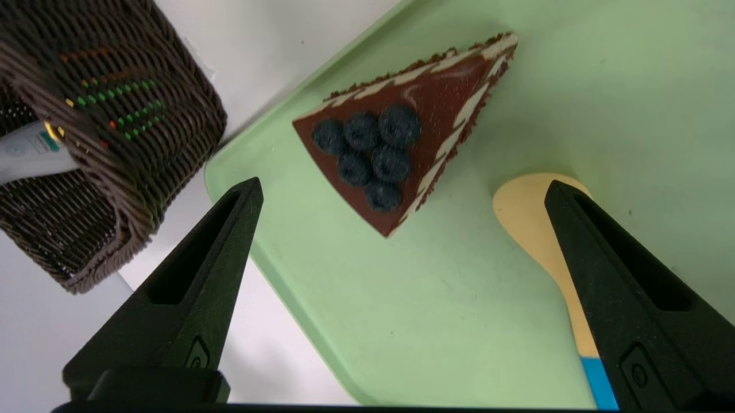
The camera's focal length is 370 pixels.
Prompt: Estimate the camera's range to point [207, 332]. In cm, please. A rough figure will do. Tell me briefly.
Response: The distance from the camera to point [207, 332] is 8 cm.

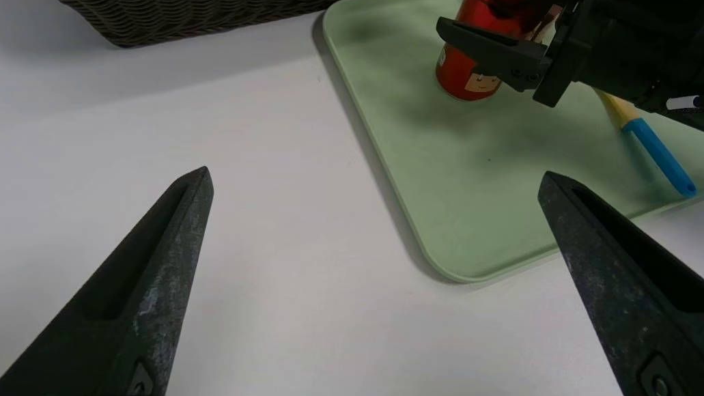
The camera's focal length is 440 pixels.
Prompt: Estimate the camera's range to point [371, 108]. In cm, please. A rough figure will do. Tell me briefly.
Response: The distance from the camera to point [371, 108] is 36 cm.

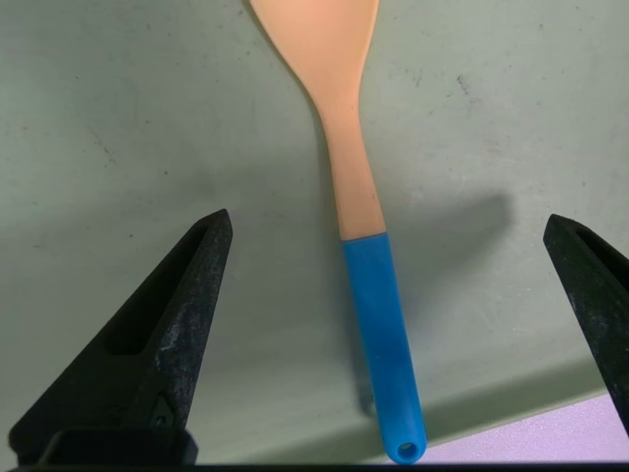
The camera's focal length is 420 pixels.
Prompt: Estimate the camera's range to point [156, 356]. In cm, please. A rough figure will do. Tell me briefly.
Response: The distance from the camera to point [156, 356] is 8 cm.

